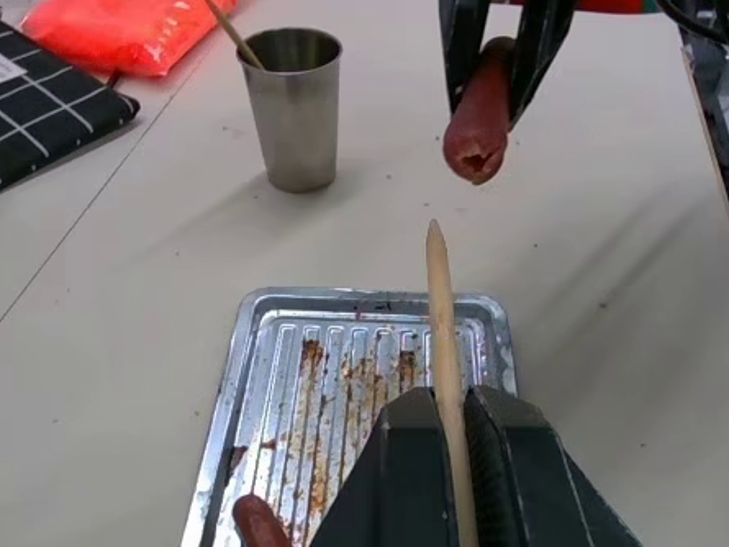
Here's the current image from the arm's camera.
Query: What's the minimum gripper opening that fits around the cup? Measure in cm. Round it.
Result: 5 cm.
Query: Which is the more distant of the spare stick and the wooden skewer?
Result: The spare stick.
Query: What's the length of the vector from the spare stick to the wooden skewer? Measure in cm. Round it.
Result: 35 cm.
Query: Could you tell me how long the cup is in the real world? Measure in cm. Round it.
Result: 10 cm.
